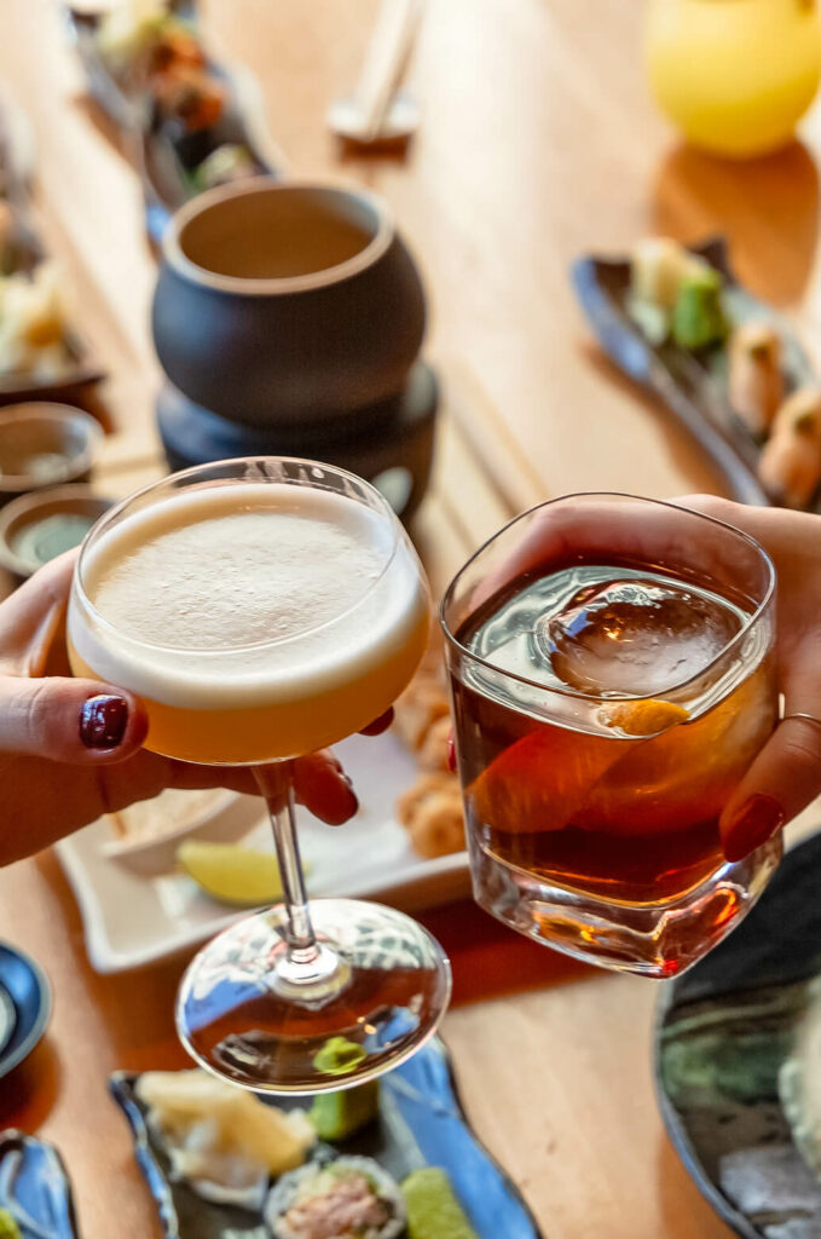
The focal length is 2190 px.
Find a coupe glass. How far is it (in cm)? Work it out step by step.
Pixel: (266, 690)
Edges: (226, 462), (330, 1087)
Apparent span = √((330 - 226)² + (1087 - 462)²) = 634 px
Actual span ≈ 18.0 cm
Distance = focal length × actual span / apparent span = 2190 × 18.0 / 634 = 62.2 cm
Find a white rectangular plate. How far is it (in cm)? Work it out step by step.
Pixel: (328, 859)
Edges: (84, 918), (466, 856)
Apparent span = √((466 - 84)² + (918 - 856)²) = 387 px
Actual span ≈ 13.8 cm
Distance = focal length × actual span / apparent span = 2190 × 13.8 / 387 = 78.1 cm
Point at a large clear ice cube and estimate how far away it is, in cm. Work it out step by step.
Pixel: (635, 635)
Edges: (544, 646), (739, 626)
Apparent span = √((739 - 544)² + (646 - 626)²) = 196 px
Actual span ≈ 5.3 cm
Distance = focal length × actual span / apparent span = 2190 × 5.3 / 196 = 59.2 cm
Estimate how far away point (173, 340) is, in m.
0.854
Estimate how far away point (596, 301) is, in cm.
107.0
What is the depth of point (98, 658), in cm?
60.0
